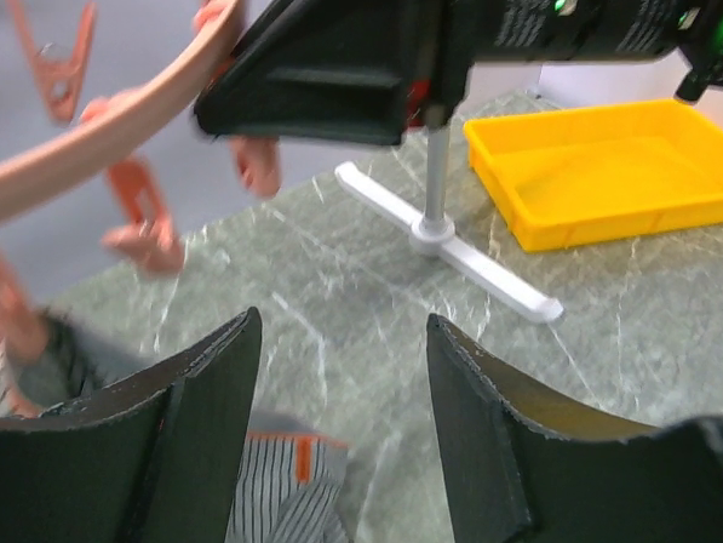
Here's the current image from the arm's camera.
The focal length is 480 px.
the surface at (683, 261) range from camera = 59.6 centimeters
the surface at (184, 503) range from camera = 8.9 centimeters
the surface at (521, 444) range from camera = 6.2 centimeters
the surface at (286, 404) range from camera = 47.2 centimeters
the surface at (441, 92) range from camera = 17.6 centimeters
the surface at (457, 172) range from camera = 73.2 centimeters
